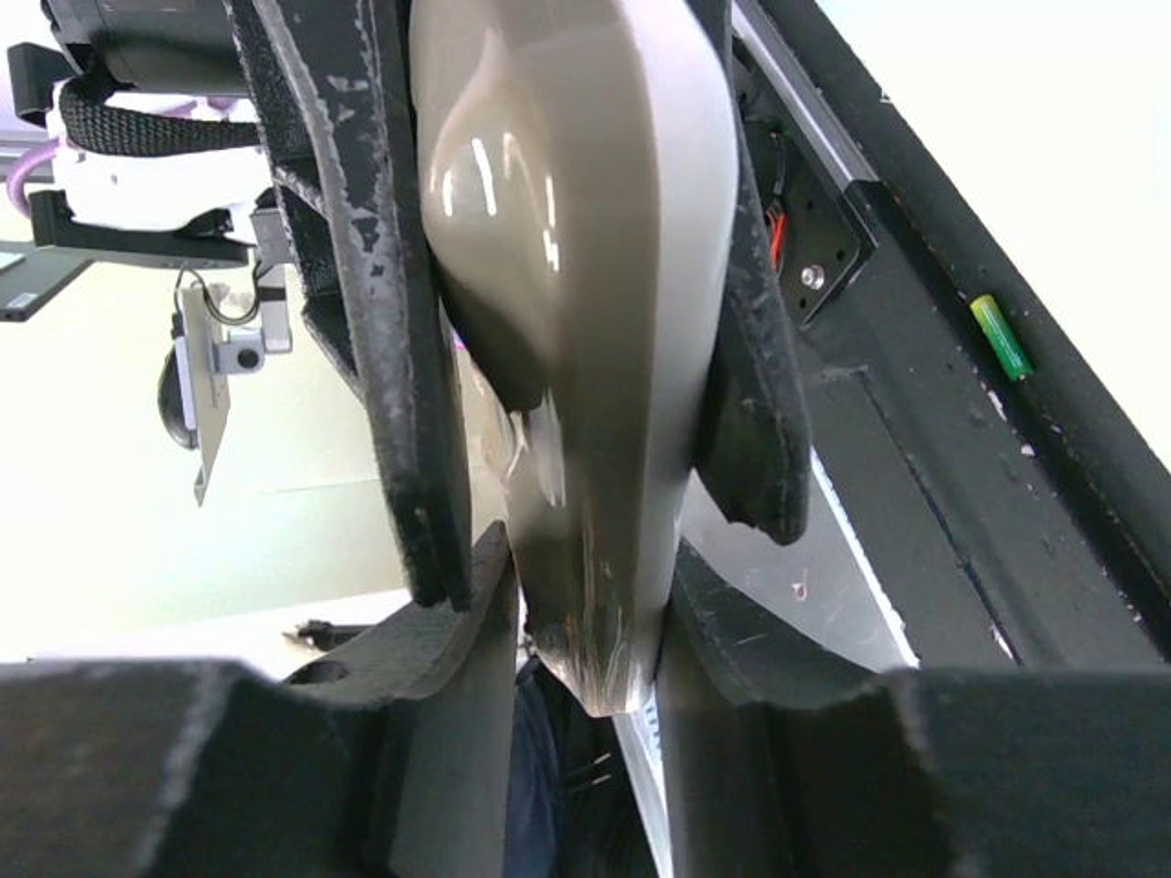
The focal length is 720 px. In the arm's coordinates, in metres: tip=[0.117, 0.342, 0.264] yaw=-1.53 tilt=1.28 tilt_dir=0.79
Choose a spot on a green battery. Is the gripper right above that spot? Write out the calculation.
Green battery: at (985, 311)
Spot straight below the gripper: right of the picture
Gap right in the picture ≈ -0.103 m
Gap up in the picture ≈ 0.056 m
Picture right, in the arm's axes = (cos(yaw), sin(yaw)) = (cos(-1.53), sin(-1.53)) = (0.041, -0.999)
Picture up, in the arm's axes = (-sin(yaw), cos(yaw)) = (0.999, 0.041)
Move = gap right × picture right + gap up × picture up = -0.103 × (0.041, -0.999) + 0.056 × (0.999, 0.041) = (0.052, 0.105) m
Goal = tip + move = (0.117, 0.342) + (0.052, 0.105) = (0.169, 0.447) m
Length of the move = √(0.052² + 0.105²) = 0.117 m
Lined up (within 0.02 m)? 0.117 ≥ 0.02, so no
